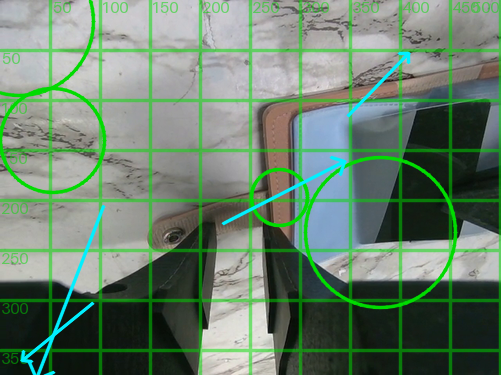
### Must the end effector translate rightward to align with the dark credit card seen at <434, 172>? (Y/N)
Y

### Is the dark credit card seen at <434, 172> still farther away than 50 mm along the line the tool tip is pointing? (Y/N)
N

